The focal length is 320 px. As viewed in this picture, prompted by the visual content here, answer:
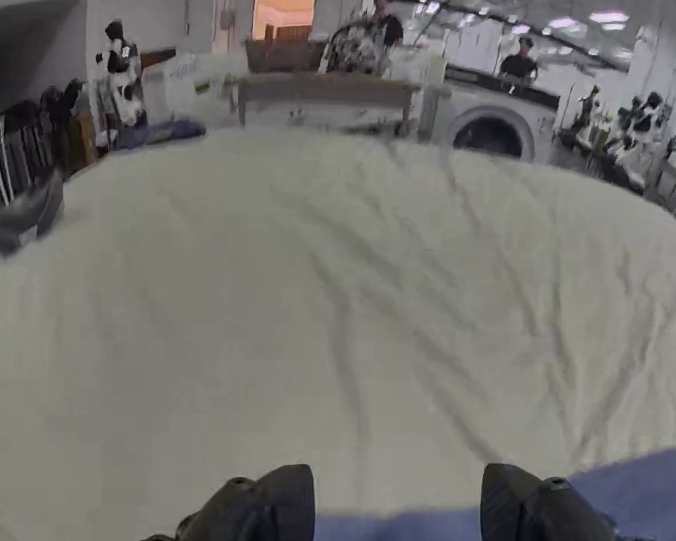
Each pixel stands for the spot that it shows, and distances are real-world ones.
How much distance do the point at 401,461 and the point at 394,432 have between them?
0.075 ft

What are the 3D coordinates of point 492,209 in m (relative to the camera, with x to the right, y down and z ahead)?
(0.264, -0.115, 0.521)

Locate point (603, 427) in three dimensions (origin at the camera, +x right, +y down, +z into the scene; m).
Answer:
(0.234, 0.134, 0.196)

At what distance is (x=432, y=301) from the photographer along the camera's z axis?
31.9cm

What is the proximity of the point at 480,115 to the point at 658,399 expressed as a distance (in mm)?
1421

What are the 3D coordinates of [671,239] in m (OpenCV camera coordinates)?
(0.897, -0.139, 0.566)

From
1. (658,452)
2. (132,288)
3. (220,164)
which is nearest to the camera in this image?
(658,452)

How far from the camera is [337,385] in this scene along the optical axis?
0.239m

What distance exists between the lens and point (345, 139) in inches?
33.75

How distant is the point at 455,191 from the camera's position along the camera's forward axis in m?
0.569

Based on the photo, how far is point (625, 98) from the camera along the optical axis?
4.002 meters

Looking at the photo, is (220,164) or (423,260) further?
(220,164)

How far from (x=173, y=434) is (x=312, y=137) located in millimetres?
812

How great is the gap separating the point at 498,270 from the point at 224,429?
350 millimetres

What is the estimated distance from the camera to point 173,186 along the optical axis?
1.773 feet

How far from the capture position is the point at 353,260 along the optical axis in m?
0.368

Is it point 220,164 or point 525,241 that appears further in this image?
point 220,164

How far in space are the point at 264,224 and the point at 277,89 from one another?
114.2 cm

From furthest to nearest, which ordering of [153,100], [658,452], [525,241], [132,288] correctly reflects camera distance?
[153,100]
[525,241]
[132,288]
[658,452]

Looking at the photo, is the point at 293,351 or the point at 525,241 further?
the point at 525,241

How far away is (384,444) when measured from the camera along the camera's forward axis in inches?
7.94

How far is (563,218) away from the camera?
537 mm

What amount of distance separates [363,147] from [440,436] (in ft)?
2.388
